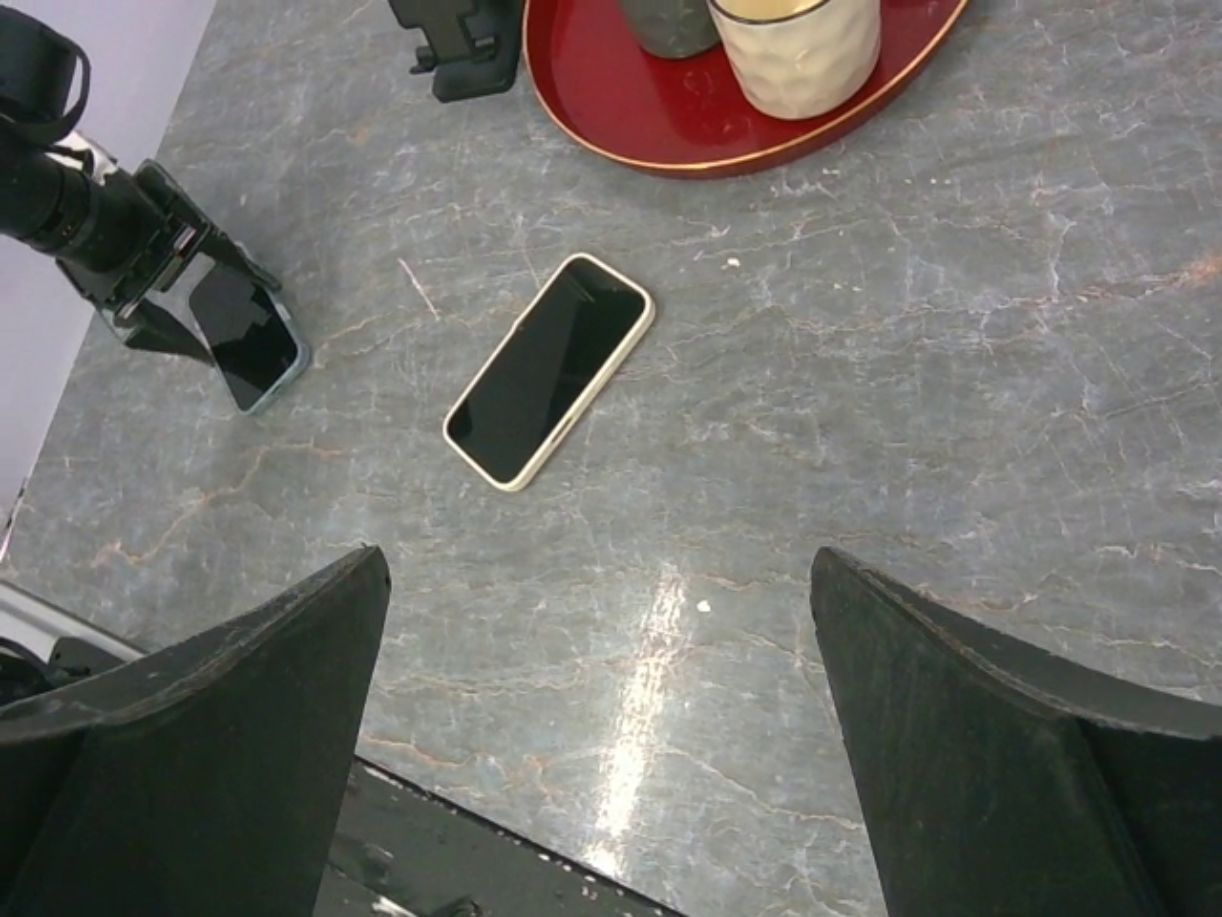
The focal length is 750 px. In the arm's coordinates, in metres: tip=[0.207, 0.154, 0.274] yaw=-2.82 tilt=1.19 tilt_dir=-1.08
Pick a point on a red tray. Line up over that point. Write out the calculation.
Red tray: pixel (676, 119)
Where the gripper would land: (808, 633)
Error right in the picture ≈ -0.053 m
Error up in the picture ≈ 0.326 m
Picture right, in the arm's axes = (cos(yaw), sin(yaw)) = (cos(-2.82), sin(-2.82)) = (-0.949, -0.316)
Picture up, in the arm's axes = (-sin(yaw), cos(yaw)) = (0.316, -0.949)
Move = error right · picture right + error up · picture up = -0.053 · (-0.949, -0.316) + 0.326 · (0.316, -0.949) = (0.153, -0.293) m
New position = tip + move = (0.207, 0.154) + (0.153, -0.293) = (0.360, -0.139) m
Length of the move = √(0.153² + (-0.293)²) = 0.331 m
Lined up already (within 0.02 m)? 0.331 ≥ 0.02, so no
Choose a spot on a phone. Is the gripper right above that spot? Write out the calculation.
Phone: pixel (587, 319)
Where the gripper would land: (808, 633)
Error right in the picture ≈ -0.116 m
Error up in the picture ≈ 0.194 m
Picture right, in the arm's axes = (cos(yaw), sin(yaw)) = (cos(-2.82), sin(-2.82)) = (-0.949, -0.316)
Picture up, in the arm's axes = (-sin(yaw), cos(yaw)) = (0.316, -0.949)
Move = error right · picture right + error up · picture up = -0.116 · (-0.949, -0.316) + 0.194 · (0.316, -0.949) = (0.171, -0.147) m
New position = tip + move = (0.207, 0.154) + (0.171, -0.147) = (0.378, 0.007) m
Length of the move = √(0.171² + (-0.147)²) = 0.225 m
Lined up (within 0.02 m)? 0.225 ≥ 0.02, so no
